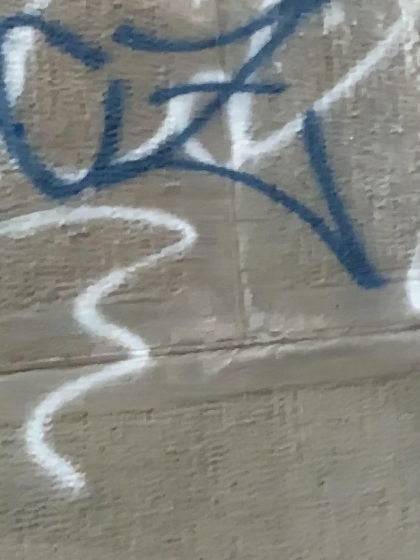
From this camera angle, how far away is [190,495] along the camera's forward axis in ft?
3.93

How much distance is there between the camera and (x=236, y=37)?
4.07 ft

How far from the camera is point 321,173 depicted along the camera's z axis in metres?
1.28

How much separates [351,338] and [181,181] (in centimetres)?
33

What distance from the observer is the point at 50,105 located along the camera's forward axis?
3.73 feet

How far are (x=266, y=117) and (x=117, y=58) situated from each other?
0.23 metres

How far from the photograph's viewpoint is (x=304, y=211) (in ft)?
4.16

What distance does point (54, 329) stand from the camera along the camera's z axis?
1137 mm

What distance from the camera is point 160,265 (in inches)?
46.9

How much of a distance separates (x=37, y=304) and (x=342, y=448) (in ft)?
1.56

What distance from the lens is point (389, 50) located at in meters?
1.33

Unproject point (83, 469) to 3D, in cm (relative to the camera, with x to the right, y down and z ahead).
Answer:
(-16, 24, 115)

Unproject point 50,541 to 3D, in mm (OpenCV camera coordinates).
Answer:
(-198, 322, 1127)

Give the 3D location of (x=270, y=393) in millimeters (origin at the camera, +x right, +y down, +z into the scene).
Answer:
(82, 153, 1240)

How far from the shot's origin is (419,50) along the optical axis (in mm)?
1351
